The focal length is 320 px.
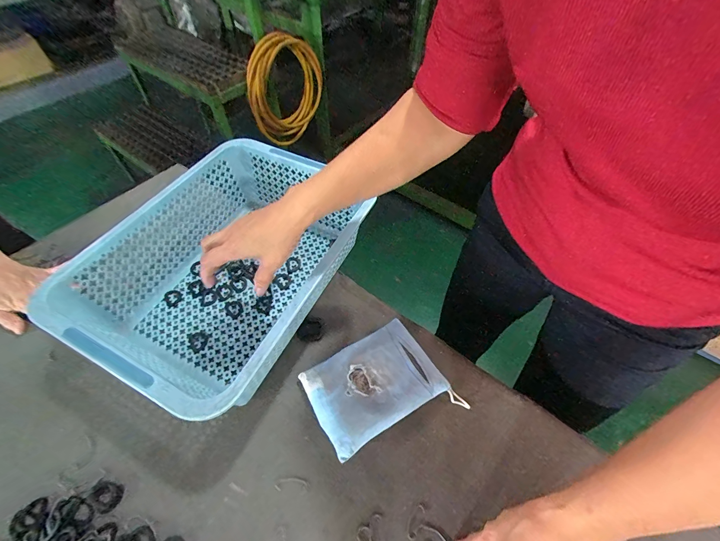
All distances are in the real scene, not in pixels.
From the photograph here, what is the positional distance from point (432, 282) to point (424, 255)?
60 millimetres

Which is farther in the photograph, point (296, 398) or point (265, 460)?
point (296, 398)

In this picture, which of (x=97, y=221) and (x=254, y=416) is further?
(x=97, y=221)

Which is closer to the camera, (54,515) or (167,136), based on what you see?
(54,515)

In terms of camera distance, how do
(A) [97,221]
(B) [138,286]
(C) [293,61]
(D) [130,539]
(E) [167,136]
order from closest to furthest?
(D) [130,539], (B) [138,286], (A) [97,221], (E) [167,136], (C) [293,61]

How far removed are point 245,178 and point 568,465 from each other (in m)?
0.66

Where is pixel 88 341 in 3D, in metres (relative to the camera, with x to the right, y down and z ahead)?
(-0.289, 0.076, 0.340)

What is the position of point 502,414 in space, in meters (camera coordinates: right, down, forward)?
(0.187, 0.189, 0.419)

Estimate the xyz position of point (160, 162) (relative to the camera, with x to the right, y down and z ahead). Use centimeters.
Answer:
(-72.3, -39.2, 115.8)

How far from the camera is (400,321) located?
1.562 ft

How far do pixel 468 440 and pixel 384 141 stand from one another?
37.3 cm

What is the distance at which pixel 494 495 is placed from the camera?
36.8cm

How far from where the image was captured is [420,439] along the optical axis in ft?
1.31

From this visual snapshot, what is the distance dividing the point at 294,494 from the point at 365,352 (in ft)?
0.59

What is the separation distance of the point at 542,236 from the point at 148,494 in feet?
1.75

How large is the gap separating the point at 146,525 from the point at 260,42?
146.7 centimetres

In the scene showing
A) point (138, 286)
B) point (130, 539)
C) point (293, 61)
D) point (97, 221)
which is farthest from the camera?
point (293, 61)

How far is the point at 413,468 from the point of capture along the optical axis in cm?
38.2

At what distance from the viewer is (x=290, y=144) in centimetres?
154.8

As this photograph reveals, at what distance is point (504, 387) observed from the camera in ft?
1.43

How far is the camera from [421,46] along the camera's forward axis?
2.19 m

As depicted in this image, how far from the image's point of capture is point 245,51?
1969 millimetres

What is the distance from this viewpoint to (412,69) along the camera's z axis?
2184 mm
